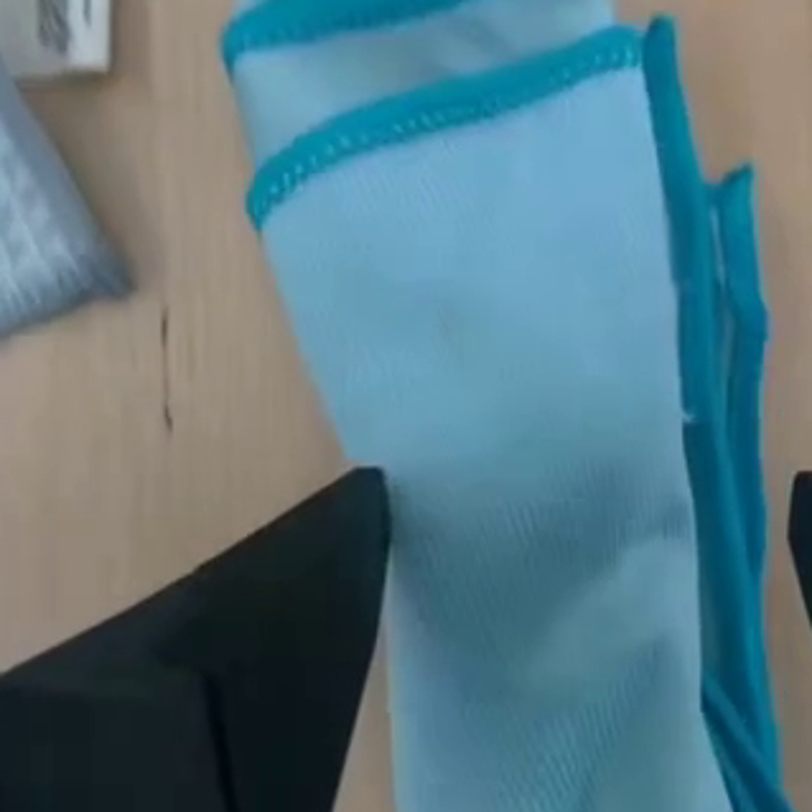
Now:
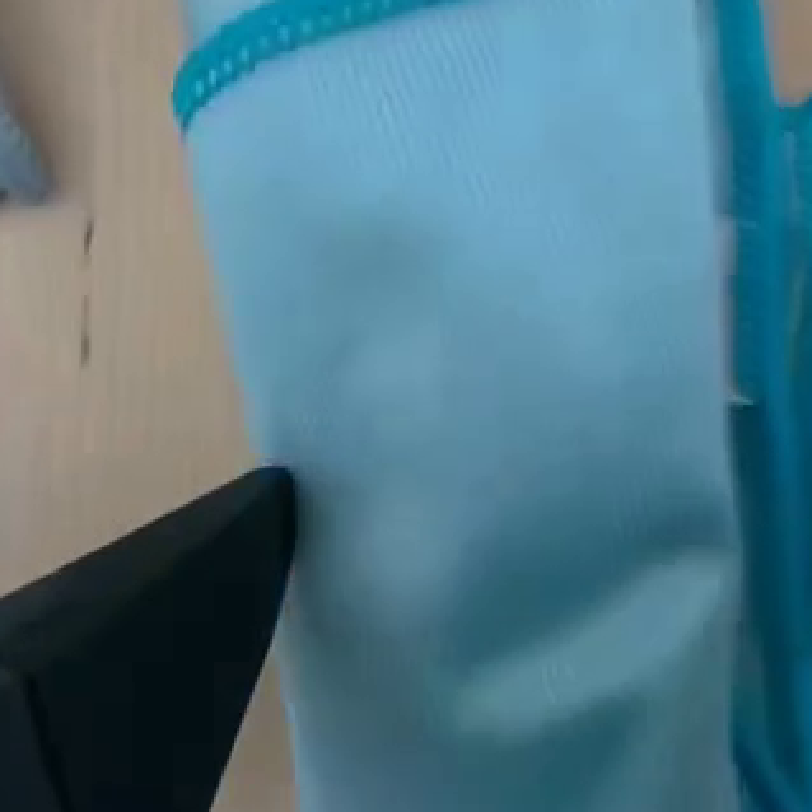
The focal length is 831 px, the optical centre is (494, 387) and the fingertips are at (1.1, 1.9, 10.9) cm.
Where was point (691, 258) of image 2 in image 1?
[654, 313]
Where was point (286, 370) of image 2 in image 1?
[360, 403]
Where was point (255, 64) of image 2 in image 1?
[322, 167]
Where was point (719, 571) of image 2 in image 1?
[679, 557]
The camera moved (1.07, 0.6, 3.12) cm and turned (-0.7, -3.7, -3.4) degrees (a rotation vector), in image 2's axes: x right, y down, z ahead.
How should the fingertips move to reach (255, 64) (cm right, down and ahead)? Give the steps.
In image 1: (322, 167)
Lens distortion: small
Corrected for the turn = (322, 167) rotated by (0.7, 3.7, 3.4) degrees = (390, 150)
Parallax in x = 390 - 255 = 135 px
Pixels from centre = 390 - 494 = -104 px
Depth = (focal length * move right - pixels from centre * move ahead) / parallax = (831 * 1.07 - (-104) * 3.12) / 135 = (889.17 - (-324.48)) / 135 = 1213.65 / 135 = 9.0 cm
Right of the camera = (x - centre x) * depth / focal length = (255 - 494) * 9.0 / 831 = -2.6 cm
Down from the camera = (y - centre y) * depth / focal length = (64 - 387) * 9.0 / 831 = -3.5 cm
Offset = (right, down, depth) - fingertips = (-2.6, -3.5, 9.0) - (1.1, 1.9, 10.9) = (-3.7, -5.4, -1.9) cm
Between the fingers? no
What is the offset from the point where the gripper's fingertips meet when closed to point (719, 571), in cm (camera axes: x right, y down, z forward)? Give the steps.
In image 1: (679, 557)
Lens distortion: small, but the parallax is too slight for a reliable depth
Depth ≈ 10.0 cm
Right of the camera = (x - centre x) * depth / focal length = (719 - 494) * 10.0 / 831 = 2.7 cm
Down from the camera = (y - centre y) * depth / focal length = (571 - 387) * 10.0 / 831 = 2.2 cm
Offset = (right, down, depth) - fingertips = (2.7, 2.2, 10.0) - (1.1, 1.9, 10.9) = (1.6, 0.3, -0.9) cm
Between the fingers? yes
